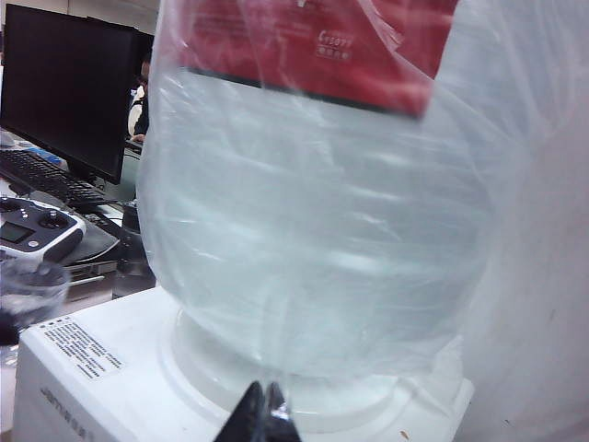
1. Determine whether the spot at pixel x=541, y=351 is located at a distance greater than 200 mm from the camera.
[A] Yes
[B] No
A
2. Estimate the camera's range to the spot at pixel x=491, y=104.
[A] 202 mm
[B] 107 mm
A
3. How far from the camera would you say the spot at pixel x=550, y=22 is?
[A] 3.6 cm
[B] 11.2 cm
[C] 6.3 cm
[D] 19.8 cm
D
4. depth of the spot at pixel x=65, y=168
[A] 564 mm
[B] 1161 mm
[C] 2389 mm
B
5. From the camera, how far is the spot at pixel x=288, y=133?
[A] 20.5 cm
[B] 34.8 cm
A
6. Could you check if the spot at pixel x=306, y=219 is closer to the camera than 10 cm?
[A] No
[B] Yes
A
